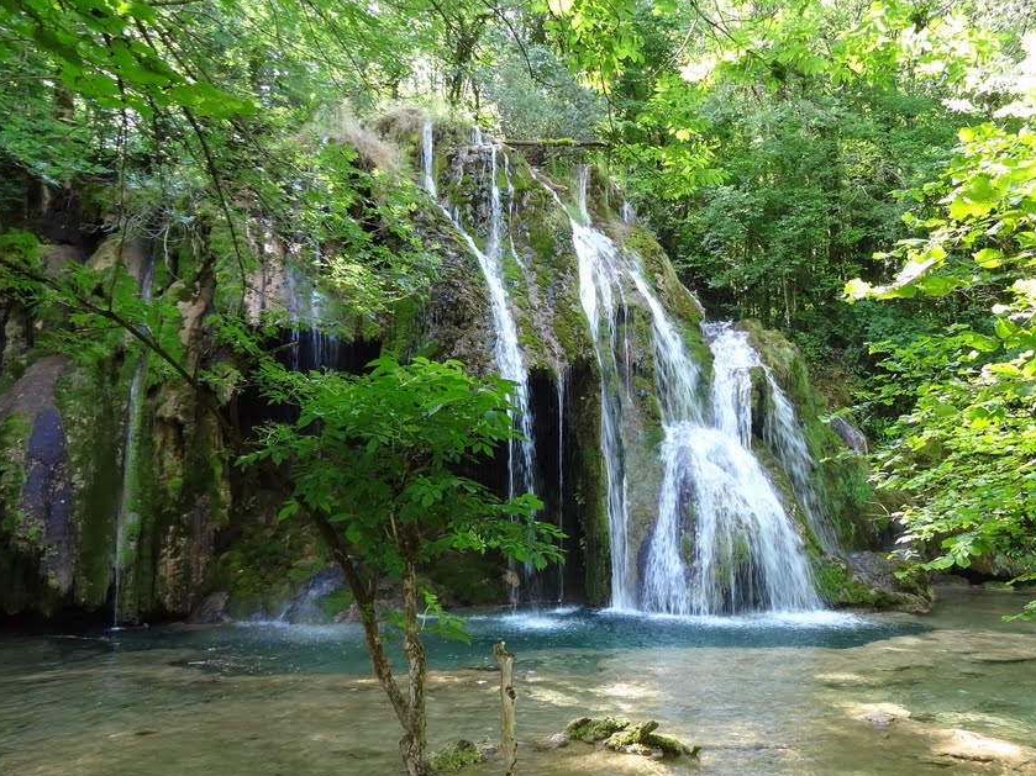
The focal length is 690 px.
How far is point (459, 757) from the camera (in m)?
3.994
